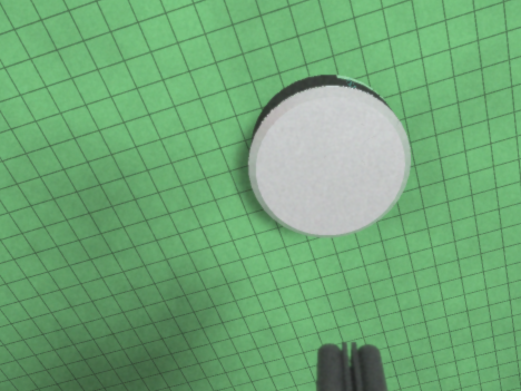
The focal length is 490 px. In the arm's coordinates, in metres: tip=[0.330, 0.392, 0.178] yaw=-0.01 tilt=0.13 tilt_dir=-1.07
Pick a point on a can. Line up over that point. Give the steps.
Can: at (327, 156)
Where the gripper would land: (311, 152)
Offset right in the image ≈ 0.009 m
Offset up in the image ≈ -0.002 m
Image right, in the arm's axes = (cos(yaw), sin(yaw)) = (cos(-0.01), sin(-0.01)) = (1.000, -0.010)
Image up, in the arm's axes = (-sin(yaw), cos(yaw)) = (0.010, 1.000)
Move = offset right * image right + offset up * image up = 0.009 * (1.000, -0.010) + (-0.002) * (0.010, 1.000) = (0.009, -0.002) m
Goal = tip + move = (0.330, 0.392) + (0.009, -0.002) = (0.339, 0.390) m
Distance to move = sqrt(0.009^2 + (-0.002)^2) = 0.009 m
Lined up before the move (within 0.02 m)? 0.009 < 0.02, so yes
